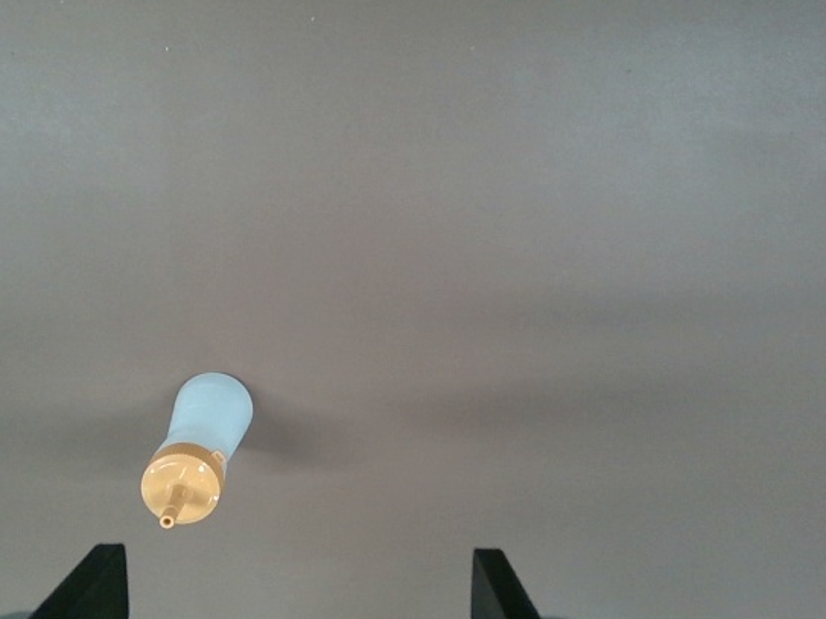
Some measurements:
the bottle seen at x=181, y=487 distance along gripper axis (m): 0.221
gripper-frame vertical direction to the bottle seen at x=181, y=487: down
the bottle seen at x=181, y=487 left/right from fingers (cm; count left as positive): +9.4
